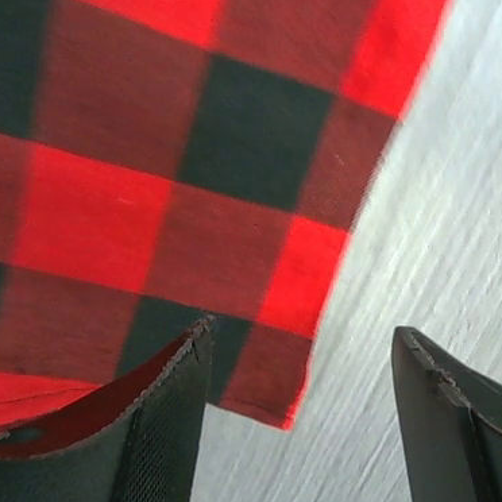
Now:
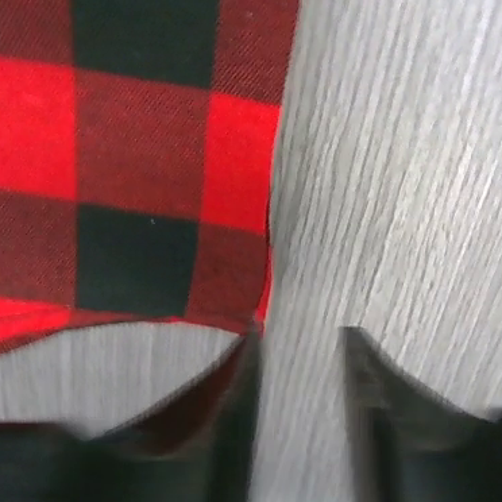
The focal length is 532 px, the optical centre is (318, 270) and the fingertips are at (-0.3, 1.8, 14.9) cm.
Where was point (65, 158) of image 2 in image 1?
[141, 256]
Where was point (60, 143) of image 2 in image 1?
[140, 243]
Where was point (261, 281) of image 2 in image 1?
[298, 381]
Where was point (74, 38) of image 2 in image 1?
[183, 158]
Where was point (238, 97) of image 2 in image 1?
[314, 222]
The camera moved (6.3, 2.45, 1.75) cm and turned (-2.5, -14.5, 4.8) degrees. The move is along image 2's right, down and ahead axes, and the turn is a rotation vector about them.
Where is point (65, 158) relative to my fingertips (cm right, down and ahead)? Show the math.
Match in image 1: (141, 256)
Lens distortion: small
Without the rotation = (141, 256) rotated by (2.5, 14.5, -4.8) degrees = (280, 243)
Shift in x = 280 - 65 = 215 px
Pixels from centre = 280 - 318 = -38 px
Depth = (focal length * move right - pixels from centre * move ahead) / shift = (532 * 6.3 - (-38) * 1.75) / 215 = (3351.6 - (-66.5)) / 215 = 3418.1 / 215 = 15.9 cm
Right of the camera = (x - centre x) * depth / focal length = (65 - 318) * 15.9 / 532 = -7.6 cm
Down from the camera = (y - centre y) * depth / focal length = (158 - 270) * 15.9 / 532 = -3.3 cm
From the fingertips = (right, down, depth) - fingertips = (-7.6, -3.3, 15.9) - (-0.3, 1.8, 14.9) = (-7.3, -5.1, 1.0) cm
Between the fingers? no
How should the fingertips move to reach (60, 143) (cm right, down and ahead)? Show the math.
Match in image 1: (140, 243)
Lens distortion: small
Without the rotation = (140, 243) rotated by (2.5, 14.5, -4.8) degrees = (278, 230)
Shift in x = 278 - 60 = 218 px
Pixels from centre = 278 - 318 = -40 px
Depth = (focal length * move right - pixels from centre * move ahead) / shift = (532 * 6.3 - (-40) * 1.75) / 218 = (3351.6 - (-70)) / 218 = 3421.6 / 218 = 15.7 cm
Right of the camera = (x - centre x) * depth / focal length = (60 - 318) * 15.7 / 532 = -7.6 cm
Down from the camera = (y - centre y) * depth / focal length = (143 - 270) * 15.7 / 532 = -3.7 cm
From the fingertips = (right, down, depth) - fingertips = (-7.6, -3.7, 15.7) - (-0.3, 1.8, 14.9) = (-7.3, -5.5, 0.8) cm
Between the fingers? no
